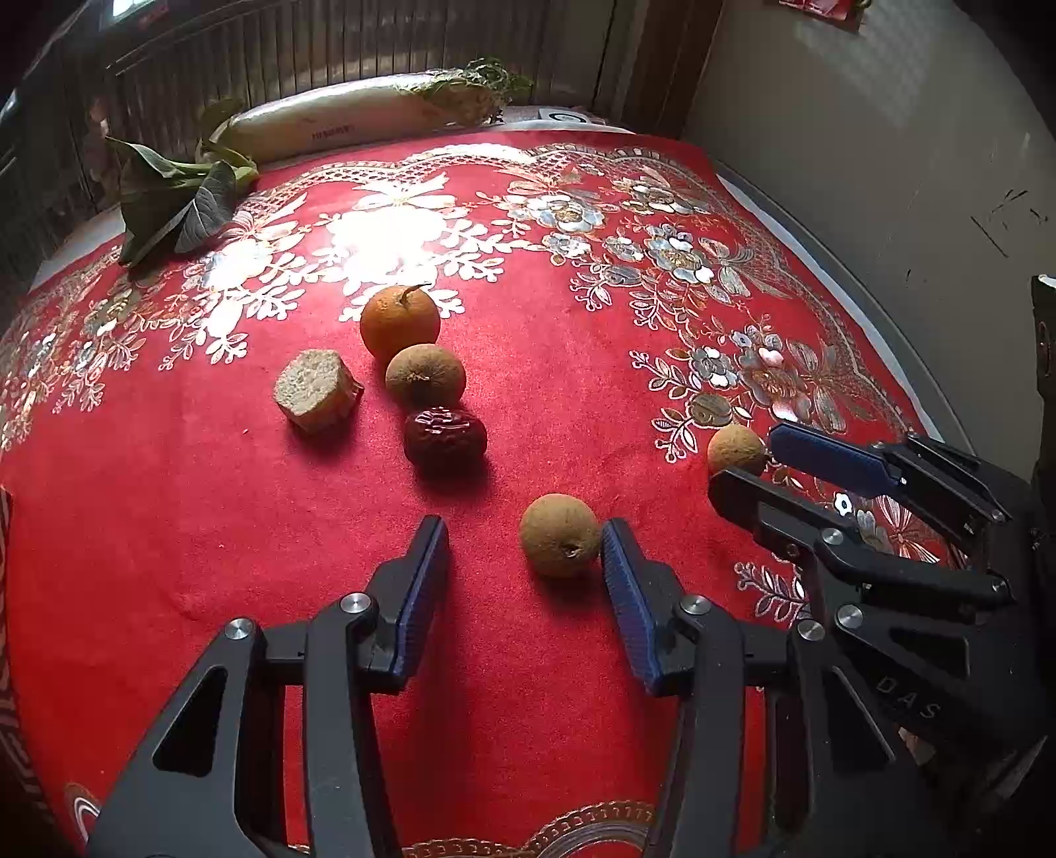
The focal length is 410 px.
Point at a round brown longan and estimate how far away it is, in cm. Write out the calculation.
Pixel: (559, 531)
Opposite edges: (559, 494), (559, 577)
Apparent span = 577 - 494 = 83 px
Real span ≈ 2.5 cm
Distance = focal length × real span / apparent span = 410 × 2.5 / 83 = 12.3 cm
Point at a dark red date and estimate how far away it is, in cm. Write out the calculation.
Pixel: (441, 439)
Opposite edges: (404, 439), (486, 439)
Apparent span = 486 - 404 = 82 px
Real span ≈ 2.7 cm
Distance = focal length × real span / apparent span = 410 × 2.7 / 82 = 13.5 cm
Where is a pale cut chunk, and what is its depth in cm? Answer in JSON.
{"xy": [317, 391], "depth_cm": 13.1}
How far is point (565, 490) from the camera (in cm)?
14.1
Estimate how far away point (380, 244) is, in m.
0.204
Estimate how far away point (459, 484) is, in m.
0.138
